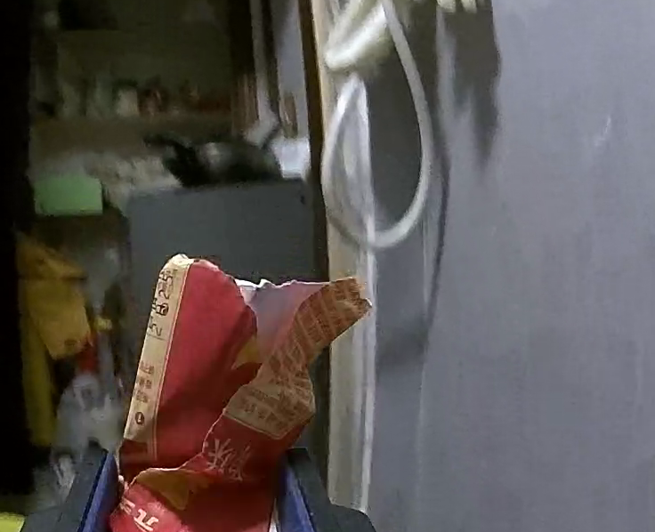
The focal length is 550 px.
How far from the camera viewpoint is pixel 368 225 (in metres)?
0.870

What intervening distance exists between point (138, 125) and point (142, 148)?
92 millimetres

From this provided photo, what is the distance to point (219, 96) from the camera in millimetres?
2058

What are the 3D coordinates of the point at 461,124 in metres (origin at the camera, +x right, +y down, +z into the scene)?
(0.200, -0.202, 0.761)

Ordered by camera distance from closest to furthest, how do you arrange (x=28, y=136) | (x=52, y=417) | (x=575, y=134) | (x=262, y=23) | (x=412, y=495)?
(x=575, y=134) → (x=412, y=495) → (x=52, y=417) → (x=28, y=136) → (x=262, y=23)

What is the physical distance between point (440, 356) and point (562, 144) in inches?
15.79

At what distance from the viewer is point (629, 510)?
0.443m

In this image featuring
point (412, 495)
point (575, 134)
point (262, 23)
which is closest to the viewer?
point (575, 134)

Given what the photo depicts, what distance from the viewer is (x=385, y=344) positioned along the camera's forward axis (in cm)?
88.0

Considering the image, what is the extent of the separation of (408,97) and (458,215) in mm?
209

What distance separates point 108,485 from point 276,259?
1127mm

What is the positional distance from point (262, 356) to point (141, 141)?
6.744 ft

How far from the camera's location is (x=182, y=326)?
103mm

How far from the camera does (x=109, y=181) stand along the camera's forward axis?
1.900 m

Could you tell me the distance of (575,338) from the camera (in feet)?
1.818

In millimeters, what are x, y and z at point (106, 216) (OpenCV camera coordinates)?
(-780, -187, 1838)

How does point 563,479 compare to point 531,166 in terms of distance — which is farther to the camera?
point 531,166

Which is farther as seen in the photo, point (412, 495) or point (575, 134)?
point (412, 495)

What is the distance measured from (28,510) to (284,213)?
1.068 m

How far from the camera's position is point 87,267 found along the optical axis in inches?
70.08

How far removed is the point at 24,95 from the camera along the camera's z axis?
159.4 cm

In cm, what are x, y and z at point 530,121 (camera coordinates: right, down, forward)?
(25.1, -17.3, 61.3)

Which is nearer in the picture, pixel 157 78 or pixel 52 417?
pixel 52 417
